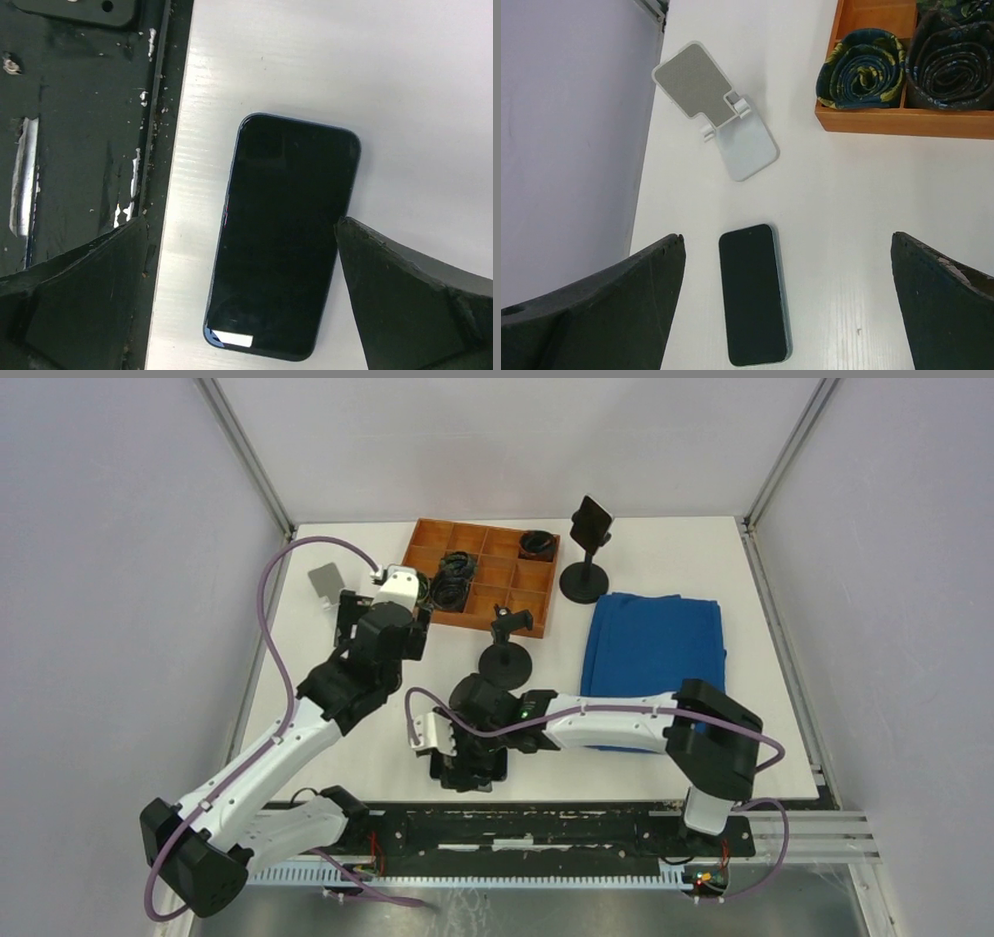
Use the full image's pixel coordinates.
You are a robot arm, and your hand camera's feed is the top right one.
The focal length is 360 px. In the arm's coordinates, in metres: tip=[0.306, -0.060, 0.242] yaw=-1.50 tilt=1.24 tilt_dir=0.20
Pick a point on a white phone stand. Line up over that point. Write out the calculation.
White phone stand: at (721, 123)
Going straight down, the gripper lands at: (869, 286)
Offset right in the image ≈ -0.152 m
Offset up in the image ≈ 0.191 m
Image right, in the arm's axes = (cos(yaw), sin(yaw)) = (cos(-1.50), sin(-1.50)) = (0.071, -0.997)
Image up, in the arm's axes = (-sin(yaw), cos(yaw)) = (0.997, 0.071)
Move = offset right × image right + offset up × image up = -0.152 × (0.071, -0.997) + 0.191 × (0.997, 0.071) = (0.180, 0.165) m
New position = tip + move = (0.306, -0.060) + (0.180, 0.165) = (0.486, 0.105) m
Distance to move = √(0.180² + 0.165²) = 0.244 m
Lined up already (within 0.02 m)? 0.244 ≥ 0.02, so no
